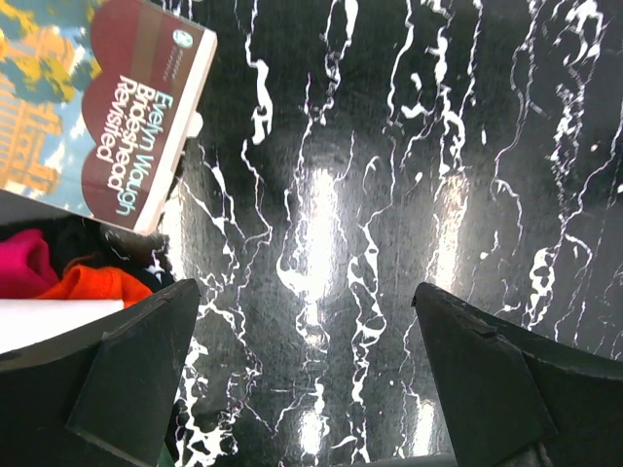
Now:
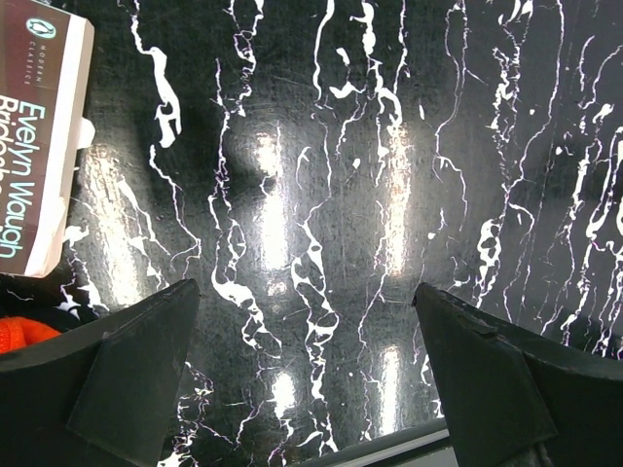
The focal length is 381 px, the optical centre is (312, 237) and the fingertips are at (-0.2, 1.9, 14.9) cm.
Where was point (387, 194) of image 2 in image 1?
[445, 209]
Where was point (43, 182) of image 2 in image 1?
[159, 158]
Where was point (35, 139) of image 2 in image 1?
[161, 122]
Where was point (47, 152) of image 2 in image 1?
[167, 134]
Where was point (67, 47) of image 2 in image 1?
[198, 53]
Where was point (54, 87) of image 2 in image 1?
[182, 83]
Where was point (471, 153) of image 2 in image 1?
[530, 180]
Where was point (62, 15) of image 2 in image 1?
[199, 29]
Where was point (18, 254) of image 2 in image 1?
[131, 213]
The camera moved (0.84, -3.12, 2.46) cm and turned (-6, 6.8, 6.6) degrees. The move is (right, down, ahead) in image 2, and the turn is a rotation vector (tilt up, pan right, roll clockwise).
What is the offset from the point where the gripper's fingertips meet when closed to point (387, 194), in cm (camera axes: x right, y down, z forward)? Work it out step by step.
Match in image 1: (445, 209)
Lens distortion: small
Corrected for the turn = (445, 209) rotated by (6, -6.8, -6.6) degrees = (391, 158)
Disparity in y = 158 - 194 = -36 px
Pixels from centre = 158 - 237 = -79 px
Depth = (focal length * move down - pixels from centre * move ahead) / disparity = (381 * (-3.12) - (-79) * 2.46) / (-36) = (-1188.72 - (-194.34)) / (-36) = -994.38 / (-36) = 27.6 cm
Right of the camera = (x - centre x) * depth / focal length = (387 - 312) * 27.6 / 381 = 5.4 cm
Down from the camera = (y - centre y) * depth / focal length = (194 - 237) * 27.6 / 381 = -3.1 cm
Offset = (right, down, depth) - fingertips = (5.4, -3.1, 27.6) - (-0.2, 1.9, 14.9) = (5.6, -5.0, 12.7) cm
If I closed now, would that point be between the fingertips? no
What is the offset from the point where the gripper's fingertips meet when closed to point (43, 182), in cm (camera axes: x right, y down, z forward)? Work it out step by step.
Match in image 1: (159, 158)
Lens distortion: small
Corrected for the turn = (159, 158) rotated by (6, -6.8, -6.6) degrees = (87, 132)
Disparity in y = 132 - 182 = -50 px
Pixels from centre = 132 - 237 = -105 px
Depth = (focal length * move down - pixels from centre * move ahead) / disparity = (381 * (-3.12) - (-105) * 2.46) / (-50) = (-1188.72 - (-258.3)) / (-50) = -930.42 / (-50) = 18.6 cm
Right of the camera: about -13.4 cm
Down from the camera: about -2.7 cm
Offset = (right, down, depth) - fingertips = (-13.4, -2.7, 18.6) - (-0.2, 1.9, 14.9) = (-13.2, -4.6, 3.7) cm
If I closed now, would that point be between the fingertips? no
